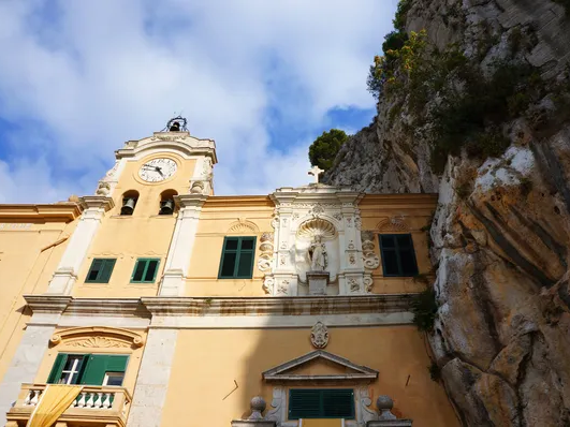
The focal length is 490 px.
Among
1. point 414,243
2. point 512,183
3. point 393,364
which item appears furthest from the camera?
point 414,243

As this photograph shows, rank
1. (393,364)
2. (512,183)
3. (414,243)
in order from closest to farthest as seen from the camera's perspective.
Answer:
(512,183), (393,364), (414,243)

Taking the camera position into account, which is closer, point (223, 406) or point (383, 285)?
point (223, 406)

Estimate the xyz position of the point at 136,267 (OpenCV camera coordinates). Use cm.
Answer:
(-531, 194, 1780)

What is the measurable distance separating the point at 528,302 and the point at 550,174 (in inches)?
127

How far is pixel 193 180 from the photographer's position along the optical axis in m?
20.6

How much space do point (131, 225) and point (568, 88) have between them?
602 inches

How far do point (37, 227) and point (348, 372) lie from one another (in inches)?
515

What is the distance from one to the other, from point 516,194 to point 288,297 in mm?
7538

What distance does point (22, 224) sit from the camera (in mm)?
19484

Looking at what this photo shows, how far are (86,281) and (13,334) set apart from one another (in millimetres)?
2722

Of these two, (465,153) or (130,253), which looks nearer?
(465,153)

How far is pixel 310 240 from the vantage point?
723 inches

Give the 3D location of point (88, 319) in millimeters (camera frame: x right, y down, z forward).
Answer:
(-6445, 3472, 16339)

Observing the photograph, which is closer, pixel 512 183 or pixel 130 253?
pixel 512 183

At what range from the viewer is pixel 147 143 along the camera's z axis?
872 inches

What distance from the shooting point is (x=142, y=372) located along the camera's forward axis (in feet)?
48.9

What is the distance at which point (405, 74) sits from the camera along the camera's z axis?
22369mm

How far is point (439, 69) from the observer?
17.9 m

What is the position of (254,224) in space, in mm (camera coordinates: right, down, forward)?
(-1143, 431, 18832)

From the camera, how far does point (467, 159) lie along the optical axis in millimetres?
14563

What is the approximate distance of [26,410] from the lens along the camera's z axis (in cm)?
1326

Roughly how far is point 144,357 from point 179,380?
138 cm
